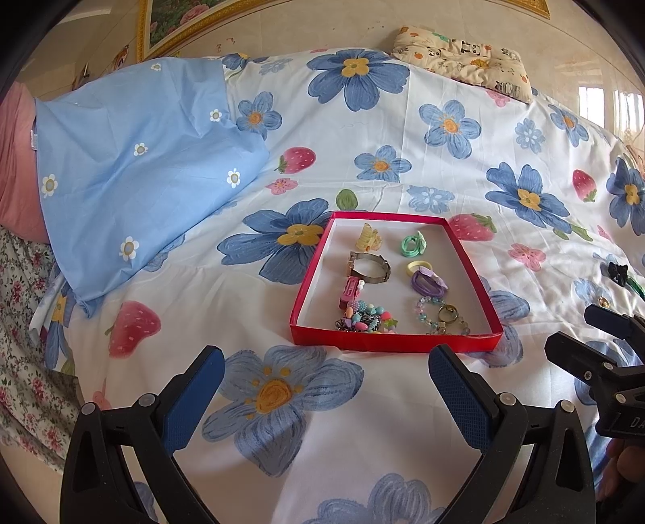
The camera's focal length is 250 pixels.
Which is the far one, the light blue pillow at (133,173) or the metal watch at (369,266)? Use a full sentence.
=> From the camera's viewpoint, the farther of the light blue pillow at (133,173) and the metal watch at (369,266) is the light blue pillow.
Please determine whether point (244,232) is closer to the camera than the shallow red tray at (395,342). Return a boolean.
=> False
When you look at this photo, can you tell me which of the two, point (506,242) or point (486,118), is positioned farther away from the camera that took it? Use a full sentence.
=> From the camera's viewpoint, the farther of point (506,242) and point (486,118) is point (486,118).
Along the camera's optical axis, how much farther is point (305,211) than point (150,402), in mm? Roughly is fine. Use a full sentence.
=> Taking point (150,402) as the reference, point (305,211) is farther away by 444 millimetres.
